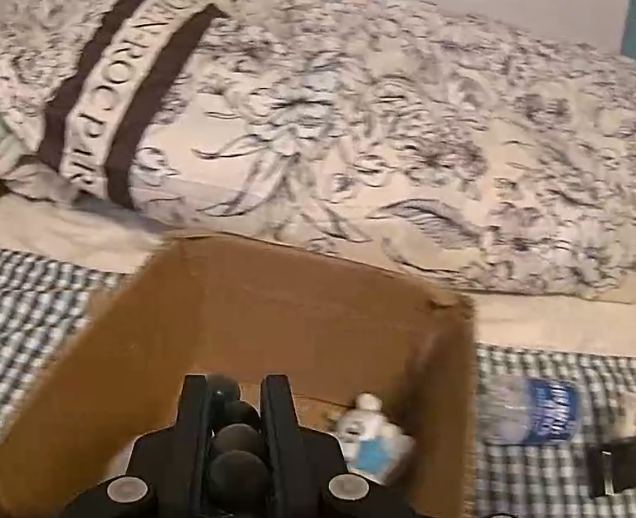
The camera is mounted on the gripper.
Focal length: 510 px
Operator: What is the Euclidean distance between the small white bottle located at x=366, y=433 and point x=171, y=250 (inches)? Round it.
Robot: 8 in
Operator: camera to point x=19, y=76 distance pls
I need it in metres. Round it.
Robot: 0.53 m
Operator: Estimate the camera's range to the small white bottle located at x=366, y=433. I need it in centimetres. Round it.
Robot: 37 cm
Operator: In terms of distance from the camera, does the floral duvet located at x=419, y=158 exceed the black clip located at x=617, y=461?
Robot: yep
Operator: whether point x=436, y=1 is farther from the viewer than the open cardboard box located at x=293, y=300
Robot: yep
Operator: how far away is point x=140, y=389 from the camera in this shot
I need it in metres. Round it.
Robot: 0.36 m
